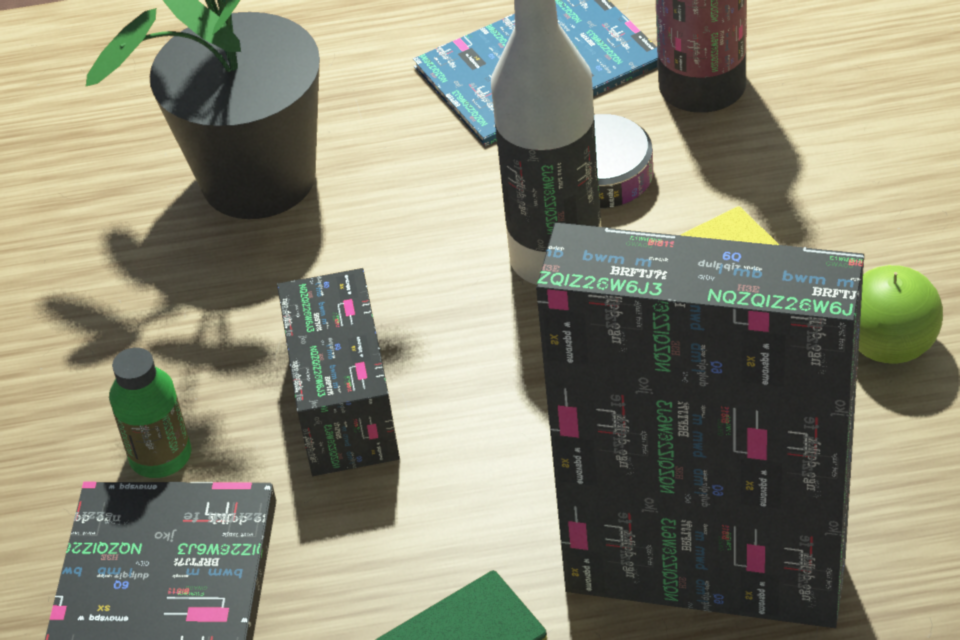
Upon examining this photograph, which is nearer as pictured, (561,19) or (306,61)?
(306,61)

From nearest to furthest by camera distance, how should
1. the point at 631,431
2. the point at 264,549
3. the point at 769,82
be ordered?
the point at 631,431 < the point at 264,549 < the point at 769,82

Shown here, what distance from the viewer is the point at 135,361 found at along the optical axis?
1.61 metres

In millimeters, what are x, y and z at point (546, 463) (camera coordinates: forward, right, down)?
(1647, 49, 107)

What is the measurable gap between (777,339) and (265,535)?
460 millimetres

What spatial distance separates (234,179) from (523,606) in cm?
48.0

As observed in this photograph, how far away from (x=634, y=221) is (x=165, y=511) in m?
0.46

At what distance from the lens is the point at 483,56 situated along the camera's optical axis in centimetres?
195.0

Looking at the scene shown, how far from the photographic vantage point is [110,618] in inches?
61.33

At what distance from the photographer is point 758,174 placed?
1.83m

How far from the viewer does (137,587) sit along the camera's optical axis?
1.57m

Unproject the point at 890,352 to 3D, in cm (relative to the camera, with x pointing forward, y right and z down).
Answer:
(164.8, 30.6, 2.4)

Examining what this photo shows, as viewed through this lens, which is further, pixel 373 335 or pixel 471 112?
pixel 471 112

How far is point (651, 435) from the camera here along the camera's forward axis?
1.42 metres

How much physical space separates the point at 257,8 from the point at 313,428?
0.56 metres

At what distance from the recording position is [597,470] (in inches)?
57.25

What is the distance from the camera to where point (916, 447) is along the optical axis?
1.63 metres

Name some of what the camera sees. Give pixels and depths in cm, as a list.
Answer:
- box (701, 418): 139.1 cm
